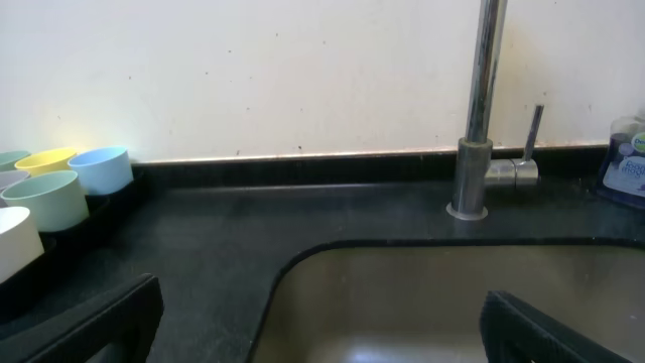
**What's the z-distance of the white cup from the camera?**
32.9 cm.

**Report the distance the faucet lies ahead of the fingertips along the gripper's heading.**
28.0 cm.

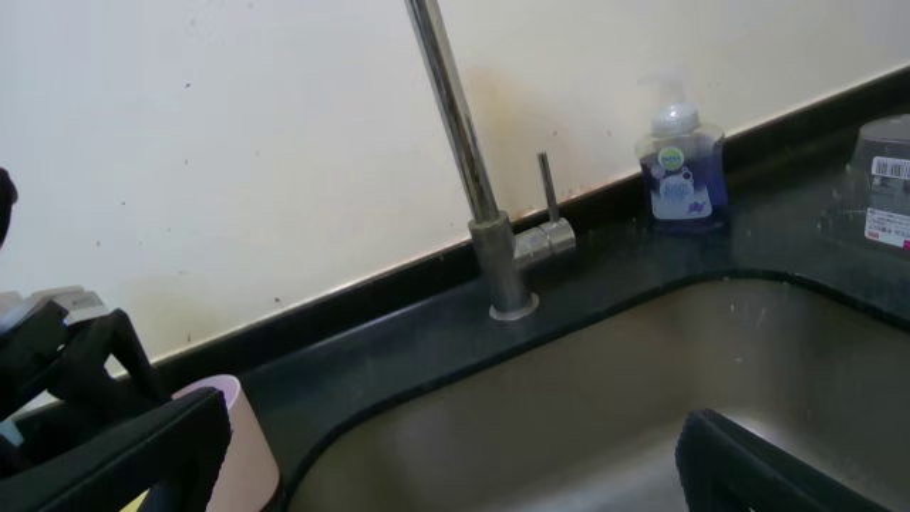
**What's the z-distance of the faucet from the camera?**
41.8 cm.

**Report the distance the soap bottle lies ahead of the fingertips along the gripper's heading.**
38.5 cm.

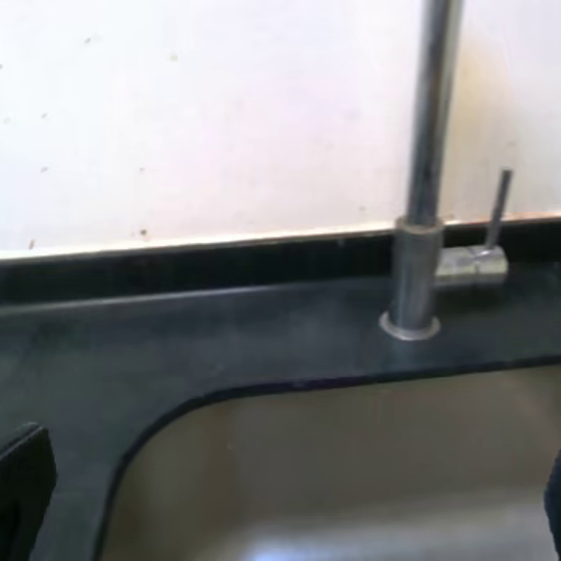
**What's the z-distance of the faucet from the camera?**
39.6 cm.

